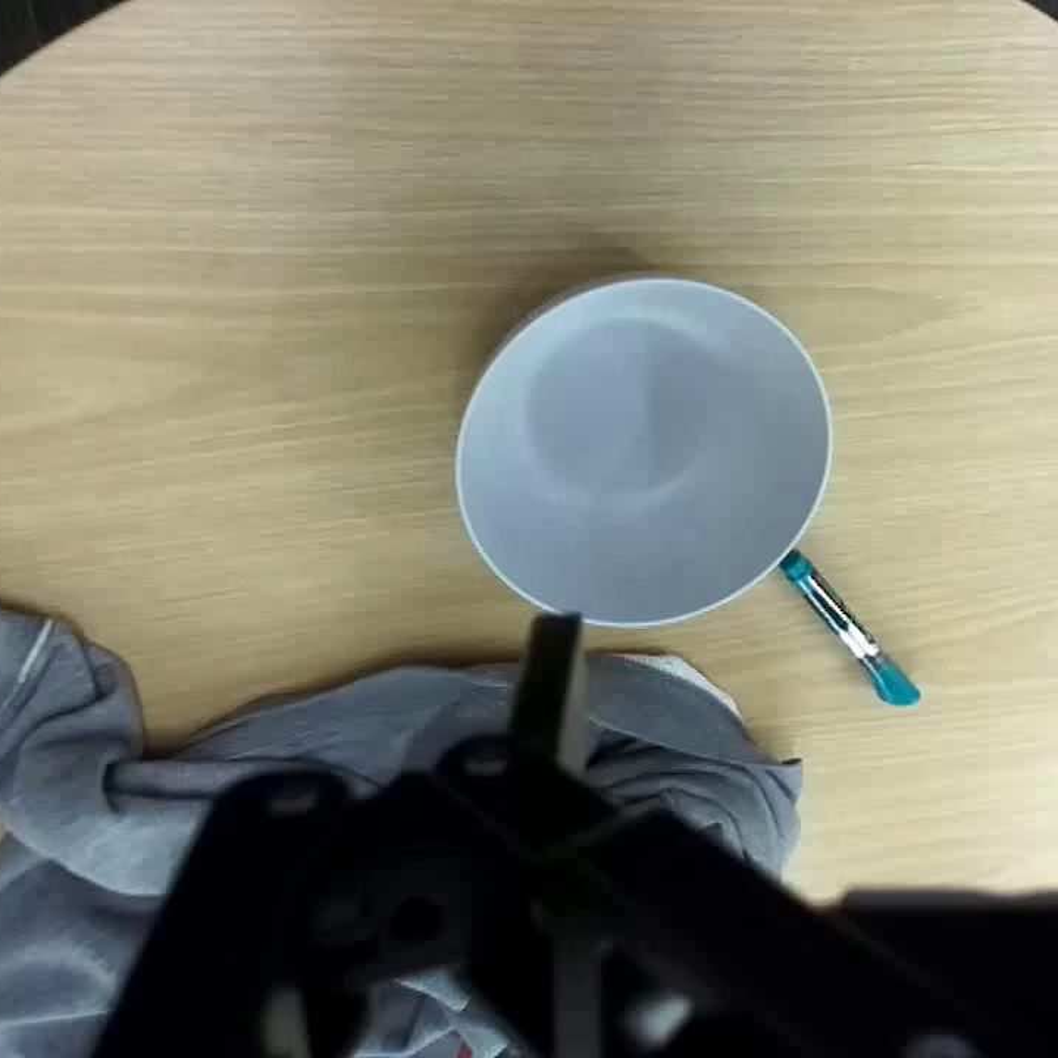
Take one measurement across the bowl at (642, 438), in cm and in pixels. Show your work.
Real span ≈ 16.8 cm
Opposite edges: (593, 623), (694, 281)
Span in the image = √((694 - 593)² + (623 - 281)²) = 357 px
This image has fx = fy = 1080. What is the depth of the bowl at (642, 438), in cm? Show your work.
Distance from the camera = focal length × real span / span in the image = 1080 × 16.8 / 357 = 50.8 cm
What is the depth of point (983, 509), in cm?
61.1
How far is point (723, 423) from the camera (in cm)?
53.3
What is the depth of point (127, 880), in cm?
51.7
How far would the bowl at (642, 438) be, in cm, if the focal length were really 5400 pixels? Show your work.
Distance from the camera = focal length × real span / span in the image = 5400 × 16.8 / 357 = 254.1 cm
